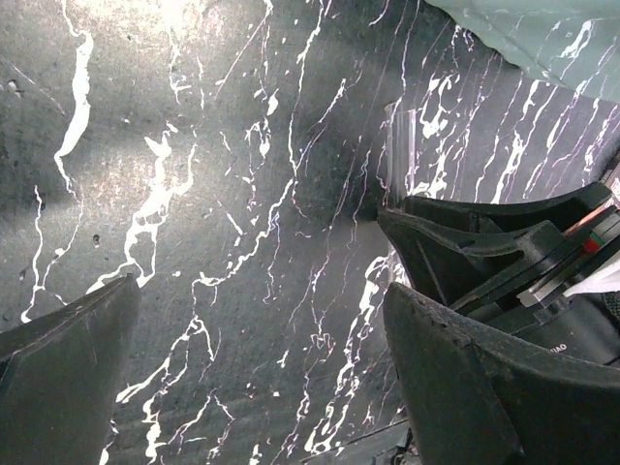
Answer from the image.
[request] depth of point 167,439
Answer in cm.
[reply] 26.9 cm
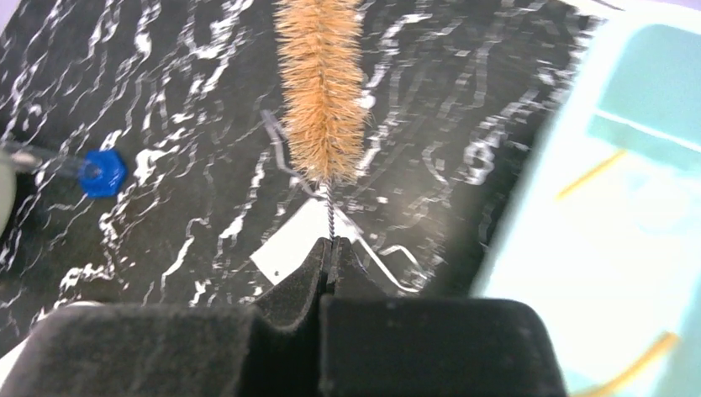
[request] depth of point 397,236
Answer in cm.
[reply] 35.0 cm
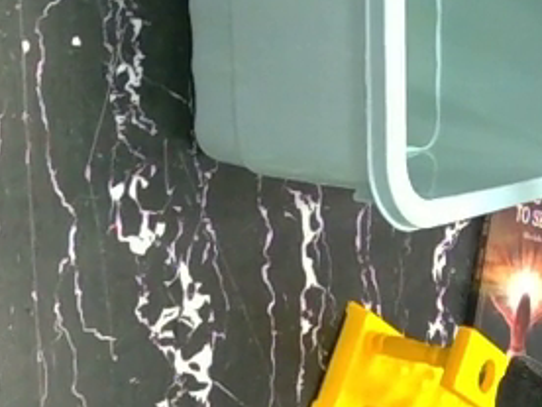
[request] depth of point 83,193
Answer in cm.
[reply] 40.6 cm
